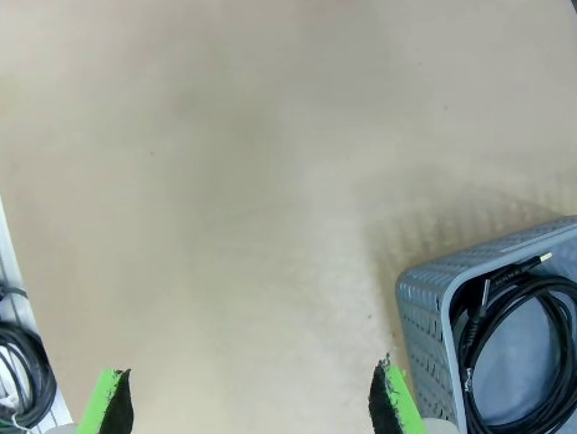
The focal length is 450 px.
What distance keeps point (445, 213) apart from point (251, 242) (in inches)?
6.46

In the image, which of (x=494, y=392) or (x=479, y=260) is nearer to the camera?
(x=479, y=260)

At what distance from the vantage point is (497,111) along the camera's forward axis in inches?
14.58

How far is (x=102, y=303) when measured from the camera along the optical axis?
0.347 m

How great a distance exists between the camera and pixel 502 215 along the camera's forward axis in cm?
36.9

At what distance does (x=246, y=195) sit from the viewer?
0.356 metres

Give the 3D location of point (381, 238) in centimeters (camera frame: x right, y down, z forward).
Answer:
(7.6, 1.7, 36.2)

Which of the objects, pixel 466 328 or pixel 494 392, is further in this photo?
pixel 494 392

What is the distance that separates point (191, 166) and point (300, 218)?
0.097 meters

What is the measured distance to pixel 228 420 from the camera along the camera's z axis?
35.1cm

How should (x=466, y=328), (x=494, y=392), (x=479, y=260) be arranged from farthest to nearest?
(x=494, y=392) → (x=466, y=328) → (x=479, y=260)

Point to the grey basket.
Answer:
(424, 318)

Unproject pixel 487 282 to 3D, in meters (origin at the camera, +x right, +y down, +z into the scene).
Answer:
(0.156, 0.048, 0.326)

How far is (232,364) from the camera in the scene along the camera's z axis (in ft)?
1.157

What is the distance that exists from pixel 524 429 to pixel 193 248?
34.4 centimetres

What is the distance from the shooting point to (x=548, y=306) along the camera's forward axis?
356 mm

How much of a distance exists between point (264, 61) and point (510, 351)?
330 mm

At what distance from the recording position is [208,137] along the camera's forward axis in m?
0.355
